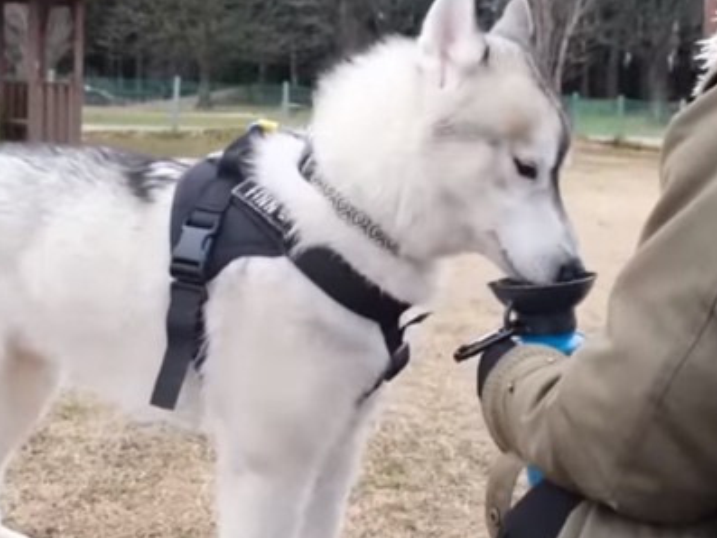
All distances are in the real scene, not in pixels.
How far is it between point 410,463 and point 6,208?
185 centimetres

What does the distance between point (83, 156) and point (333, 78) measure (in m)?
0.70

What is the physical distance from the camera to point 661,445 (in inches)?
49.1

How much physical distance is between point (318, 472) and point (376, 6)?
33727mm

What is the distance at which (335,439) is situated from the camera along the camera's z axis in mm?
2543

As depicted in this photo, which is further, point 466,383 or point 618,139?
point 618,139

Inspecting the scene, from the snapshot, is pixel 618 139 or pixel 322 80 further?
pixel 618 139

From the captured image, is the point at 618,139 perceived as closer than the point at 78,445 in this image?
No

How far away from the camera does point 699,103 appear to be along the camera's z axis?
1.24 meters

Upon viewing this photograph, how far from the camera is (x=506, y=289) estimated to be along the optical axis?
2.02m

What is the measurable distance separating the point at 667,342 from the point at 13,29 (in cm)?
3060

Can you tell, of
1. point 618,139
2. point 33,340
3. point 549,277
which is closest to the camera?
point 549,277

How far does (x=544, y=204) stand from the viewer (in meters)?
2.33

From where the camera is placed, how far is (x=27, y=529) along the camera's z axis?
337 centimetres

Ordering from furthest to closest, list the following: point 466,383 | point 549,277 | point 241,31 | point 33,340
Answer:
point 241,31
point 466,383
point 33,340
point 549,277

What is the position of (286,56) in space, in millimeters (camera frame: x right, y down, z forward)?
(-2262, -6643, 36102)

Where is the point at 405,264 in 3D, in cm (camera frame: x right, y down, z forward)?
(10, -1, 243)

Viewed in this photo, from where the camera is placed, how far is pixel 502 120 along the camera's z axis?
7.53 ft

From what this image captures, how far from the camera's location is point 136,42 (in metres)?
34.3

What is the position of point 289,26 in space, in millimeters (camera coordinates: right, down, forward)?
(-2108, -7460, 35408)

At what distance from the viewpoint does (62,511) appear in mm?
3508

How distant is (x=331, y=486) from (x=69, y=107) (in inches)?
548

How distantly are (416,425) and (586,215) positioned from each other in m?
7.75
